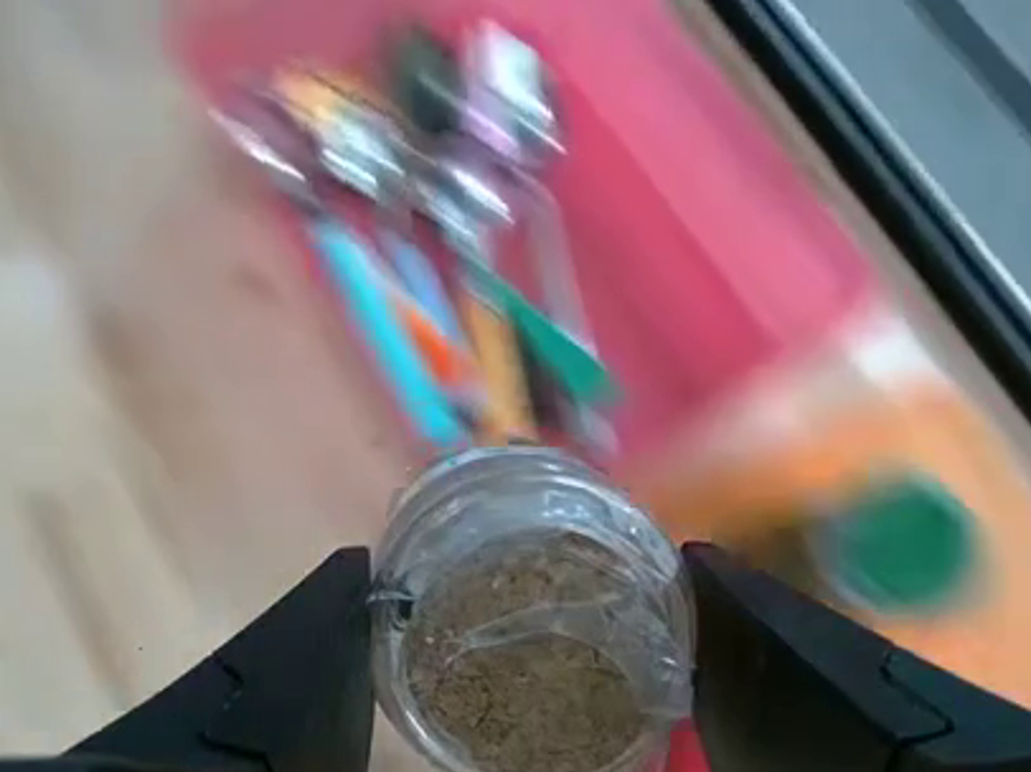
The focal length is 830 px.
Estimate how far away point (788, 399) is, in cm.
37.2
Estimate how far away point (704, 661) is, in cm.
9.7
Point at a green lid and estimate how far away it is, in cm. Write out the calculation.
Location: (900, 544)
Opposite edges: (851, 598), (950, 499)
Span in the image = √((950 − 851)² + (598 − 499)²) = 140 px
Physical span ≈ 4.2 cm
Depth = focal length × physical span ÷ span in the image = 830 × 4.2 ÷ 140 = 24.9 cm
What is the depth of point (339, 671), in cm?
7.5
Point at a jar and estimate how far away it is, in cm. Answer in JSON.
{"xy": [532, 605], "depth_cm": 9.1}
